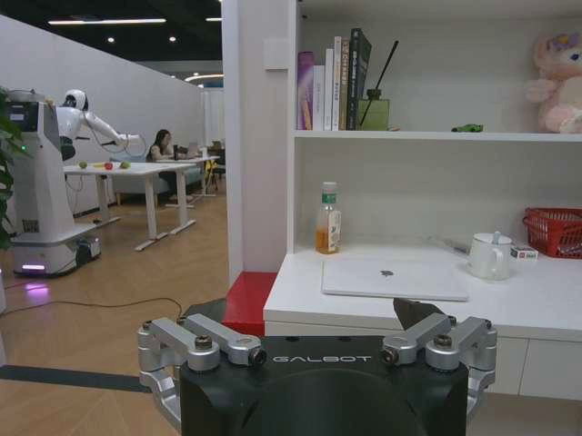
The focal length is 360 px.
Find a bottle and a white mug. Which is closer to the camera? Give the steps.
Bottle: at (328, 215), depth ≈ 99.3 cm
White mug: at (489, 254), depth ≈ 84.0 cm
Comparison: 84.0 < 99.3
Closer: white mug
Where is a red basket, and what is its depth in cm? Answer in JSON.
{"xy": [555, 229], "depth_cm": 98.9}
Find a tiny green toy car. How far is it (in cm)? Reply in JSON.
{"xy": [474, 127], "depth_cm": 98.4}
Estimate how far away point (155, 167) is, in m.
3.743
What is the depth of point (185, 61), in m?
6.113
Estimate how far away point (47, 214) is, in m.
2.639
